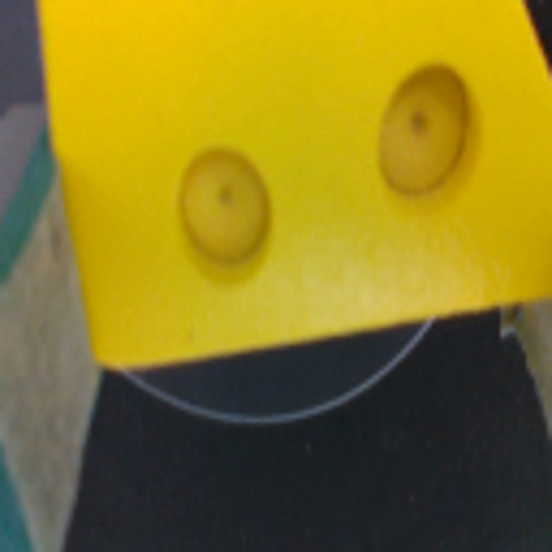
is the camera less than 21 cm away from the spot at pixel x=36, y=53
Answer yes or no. Yes
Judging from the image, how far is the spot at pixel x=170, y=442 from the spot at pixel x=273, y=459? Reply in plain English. The 3D distance between the spot at pixel x=170, y=442 and the spot at pixel x=273, y=459 comes to 3.9 cm.
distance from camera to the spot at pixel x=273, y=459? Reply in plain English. The camera depth at the spot at pixel x=273, y=459 is 19.8 cm.
